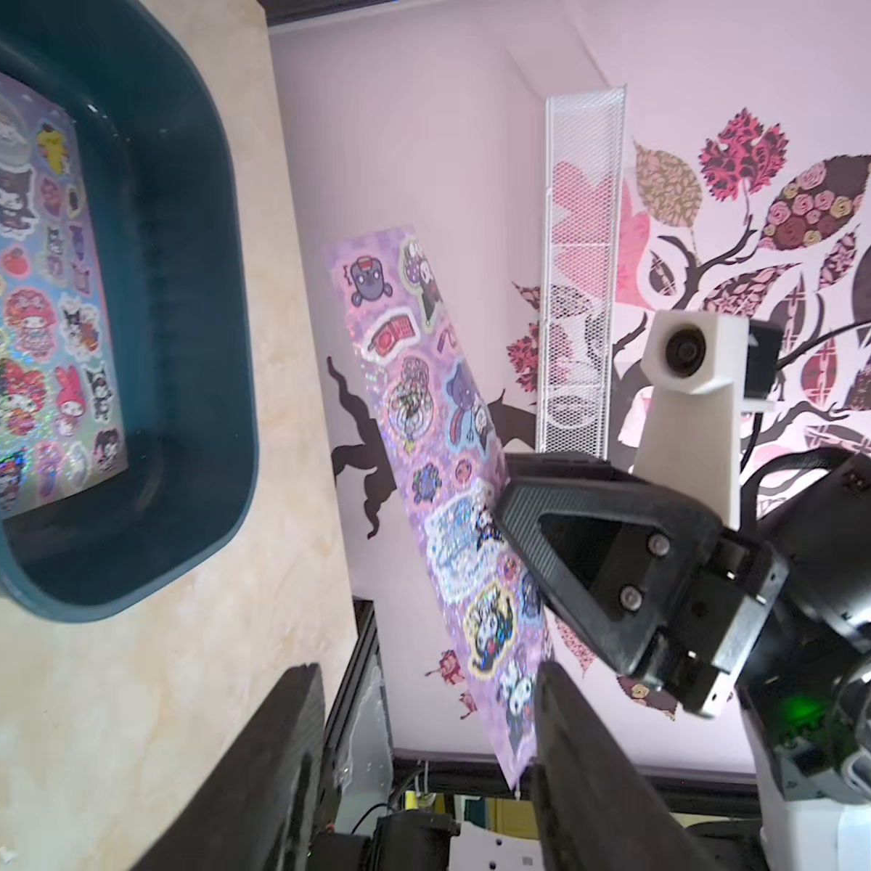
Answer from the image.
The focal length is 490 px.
1. Picture the camera frozen in place: which way must the dark teal storage box near (76, 557) move to reach the horizontal centre of the image?
Right
2. Is advancing the gripper 9 cm enough to take its fingertips past the dark teal storage box near (76, 557)?
No
